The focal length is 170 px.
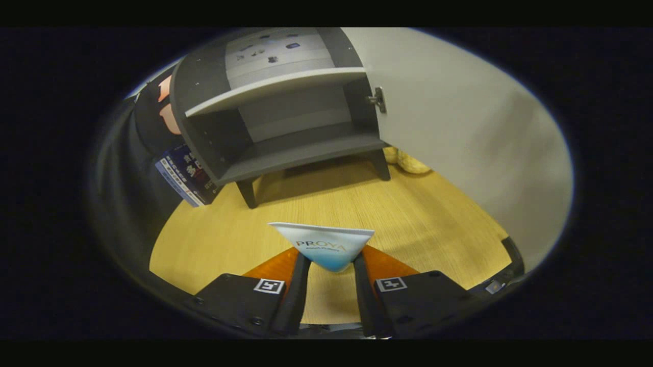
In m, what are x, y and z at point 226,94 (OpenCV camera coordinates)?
(-0.144, -0.153, 0.159)

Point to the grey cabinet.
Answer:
[285,122]

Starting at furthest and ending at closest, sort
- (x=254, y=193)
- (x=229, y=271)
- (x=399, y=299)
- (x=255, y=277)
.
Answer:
(x=254, y=193) > (x=229, y=271) > (x=255, y=277) > (x=399, y=299)

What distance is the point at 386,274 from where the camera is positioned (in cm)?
8.5

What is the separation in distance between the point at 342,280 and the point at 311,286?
0.108 ft

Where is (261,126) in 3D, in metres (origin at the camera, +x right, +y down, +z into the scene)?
(-0.172, -0.183, 0.363)

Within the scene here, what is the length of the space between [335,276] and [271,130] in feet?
1.277

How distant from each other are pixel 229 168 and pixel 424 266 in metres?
0.336

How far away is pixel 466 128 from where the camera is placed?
77 millimetres

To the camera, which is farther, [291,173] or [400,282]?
[291,173]

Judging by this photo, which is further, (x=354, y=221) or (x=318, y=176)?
(x=318, y=176)

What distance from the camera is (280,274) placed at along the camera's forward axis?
0.088 metres

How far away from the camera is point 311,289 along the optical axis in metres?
0.144

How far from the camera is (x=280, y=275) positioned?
0.287 ft

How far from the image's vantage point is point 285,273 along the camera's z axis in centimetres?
9.0

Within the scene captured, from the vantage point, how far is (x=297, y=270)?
0.310 ft

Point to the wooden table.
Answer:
(408, 224)

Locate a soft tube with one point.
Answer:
(324,246)

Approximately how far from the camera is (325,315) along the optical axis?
0.394 ft

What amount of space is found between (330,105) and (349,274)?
39.8cm
